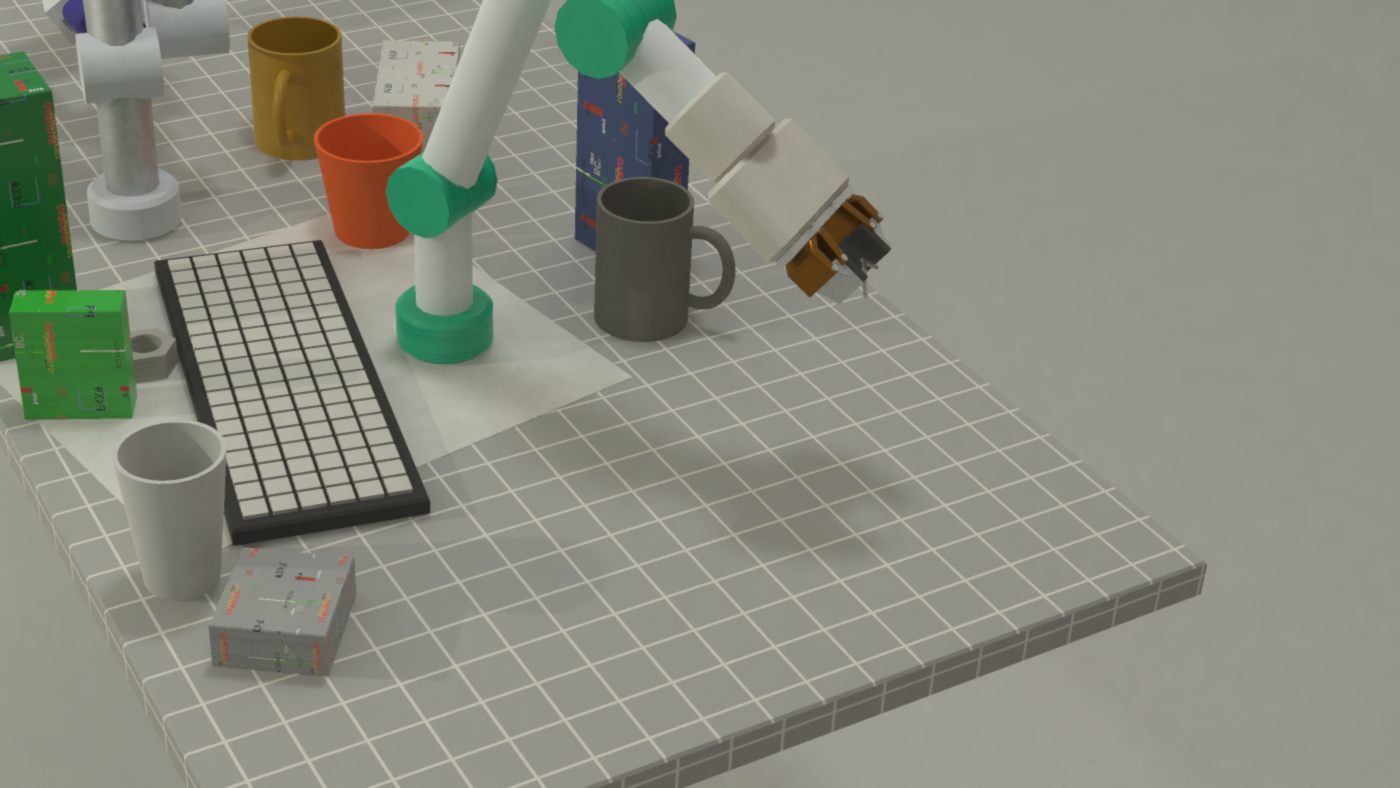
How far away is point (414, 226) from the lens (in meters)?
1.550

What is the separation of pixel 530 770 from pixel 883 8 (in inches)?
112.04

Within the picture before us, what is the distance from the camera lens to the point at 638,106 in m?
1.644

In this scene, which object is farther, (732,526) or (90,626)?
(90,626)

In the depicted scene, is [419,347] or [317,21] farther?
[317,21]

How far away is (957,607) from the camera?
139.8cm

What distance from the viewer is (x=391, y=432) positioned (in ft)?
4.935

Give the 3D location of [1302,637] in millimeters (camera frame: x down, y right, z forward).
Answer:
(277, 685, 2491)

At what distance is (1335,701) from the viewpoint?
240.1cm

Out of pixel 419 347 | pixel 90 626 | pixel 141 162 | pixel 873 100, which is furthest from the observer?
pixel 873 100

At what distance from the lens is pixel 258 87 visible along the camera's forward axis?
72.18 inches

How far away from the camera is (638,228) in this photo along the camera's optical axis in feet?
5.219

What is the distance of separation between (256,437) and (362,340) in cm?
14.5

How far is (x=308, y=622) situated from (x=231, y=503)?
0.514 ft

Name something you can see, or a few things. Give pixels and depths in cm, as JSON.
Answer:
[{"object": "box", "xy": [283, 611], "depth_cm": 131.3}]

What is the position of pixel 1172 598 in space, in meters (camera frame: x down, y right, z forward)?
(0.135, 0.313, 1.451)

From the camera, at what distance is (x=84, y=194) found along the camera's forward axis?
5.877ft

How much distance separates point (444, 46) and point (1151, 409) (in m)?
1.316
